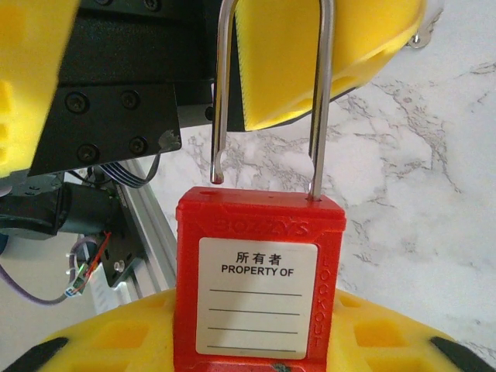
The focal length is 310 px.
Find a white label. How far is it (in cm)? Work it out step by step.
Pixel: (256, 284)
Opposite edges: (198, 295), (311, 302)
Apparent size = √((311 − 198)² + (302 − 295)²) = 113 px
Actual size ≈ 2.6 cm
Depth = focal length × actual size ÷ apparent size = 310 × 2.6 ÷ 113 = 7.1 cm
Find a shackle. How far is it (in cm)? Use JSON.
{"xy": [225, 63], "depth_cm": 7.7}
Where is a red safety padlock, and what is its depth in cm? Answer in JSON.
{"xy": [259, 251], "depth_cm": 6.7}
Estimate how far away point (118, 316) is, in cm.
7.3
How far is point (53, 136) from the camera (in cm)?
8.7
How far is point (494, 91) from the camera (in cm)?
18.2
